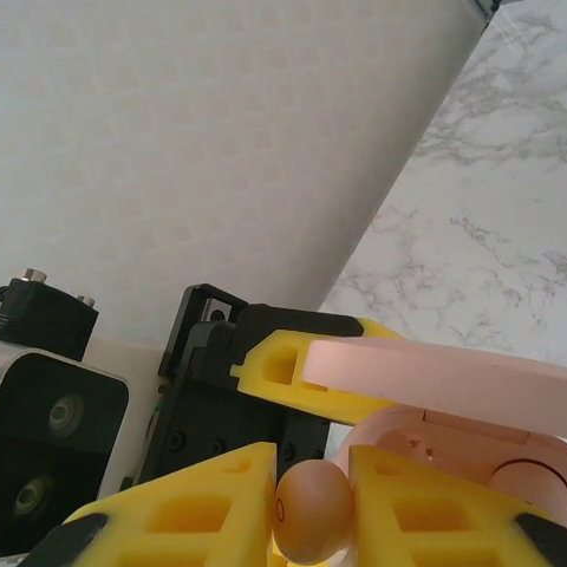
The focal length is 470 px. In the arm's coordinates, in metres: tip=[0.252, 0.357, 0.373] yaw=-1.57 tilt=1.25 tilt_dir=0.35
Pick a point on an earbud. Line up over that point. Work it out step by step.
Earbud: at (312, 510)
Spot straight below the gripper: (312, 464)
Gap right in the picture ≈ 0.004 m
Gap up in the picture ≈ -0.010 m
Picture right, in the arm's axes = (cos(yaw), sin(yaw)) = (cos(-1.57), sin(-1.57)) = (0.001, -1.000)
Picture up, in the arm's axes = (-sin(yaw), cos(yaw)) = (1.000, 0.001)
Move = gap right × picture right + gap up × picture up = 0.004 × (0.001, -1.000) + (-0.010) × (1.000, 0.001) = (-0.010, -0.004) m
New position = tip + move = (0.252, 0.357) + (-0.010, -0.004) = (0.242, 0.353) m
Length of the move = √((-0.010)² + (-0.004)²) = 0.011 m
Lined up to begin with (within 0.02 m)? 0.011 < 0.02, so yes
